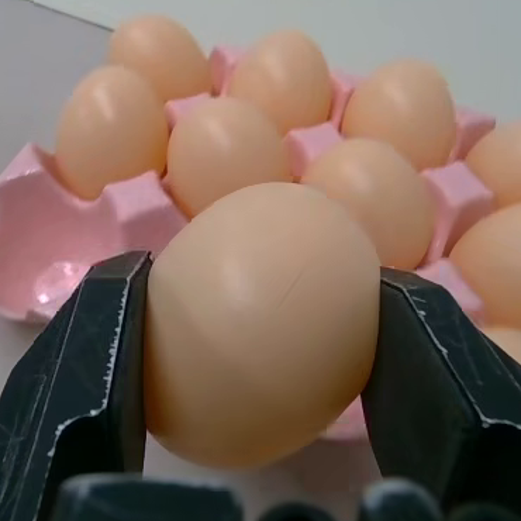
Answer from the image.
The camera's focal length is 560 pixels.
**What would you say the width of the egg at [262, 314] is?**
Approx. 0.035m

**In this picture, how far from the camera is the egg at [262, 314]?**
Approx. 0.078m

